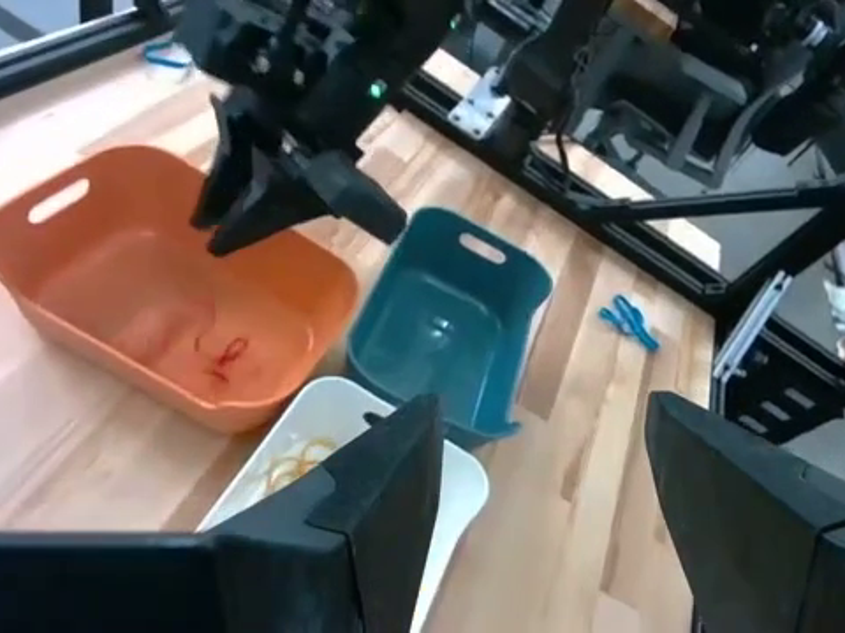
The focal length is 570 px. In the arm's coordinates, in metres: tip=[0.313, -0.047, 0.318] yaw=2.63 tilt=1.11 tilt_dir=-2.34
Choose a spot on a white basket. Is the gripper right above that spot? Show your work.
White basket: pixel (330, 405)
Going straight down, the gripper lands: below the picture
Offset right in the picture ≈ -0.005 m
Offset up in the picture ≈ 0.152 m
Picture right, in the arm's axes = (cos(yaw), sin(yaw)) = (cos(2.63), sin(2.63)) = (-0.872, 0.490)
Picture up, in the arm's axes = (-sin(yaw), cos(yaw)) = (-0.490, -0.872)
Move = offset right × picture right + offset up × picture up = -0.005 × (-0.872, 0.490) + 0.152 × (-0.490, -0.872) = (-0.070, -0.135) m
Goal = tip + move = (0.313, -0.047) + (-0.070, -0.135) = (0.243, -0.182) m
Distance to move = √((-0.070)² + (-0.135)²) = 0.152 m
Lined up (within 0.02 m)? 0.152 ≥ 0.02, so no
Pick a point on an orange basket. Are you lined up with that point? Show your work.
Orange basket: pixel (208, 327)
Going straight down, the gripper lands: below the picture
Offset right in the picture ≈ -0.100 m
Offset up in the picture ≈ 0.221 m
Picture right, in the arm's axes = (cos(yaw), sin(yaw)) = (cos(2.63), sin(2.63)) = (-0.872, 0.490)
Picture up, in the arm's axes = (-sin(yaw), cos(yaw)) = (-0.490, -0.872)
Move = offset right × picture right + offset up × picture up = -0.100 × (-0.872, 0.490) + 0.221 × (-0.490, -0.872) = (-0.021, -0.242) m
Goal = tip + move = (0.313, -0.047) + (-0.021, -0.242) = (0.292, -0.289) m
Distance to move = √((-0.021)² + (-0.242)²) = 0.243 m
Lined up (within 0.02 m)? 0.243 ≥ 0.02, so no
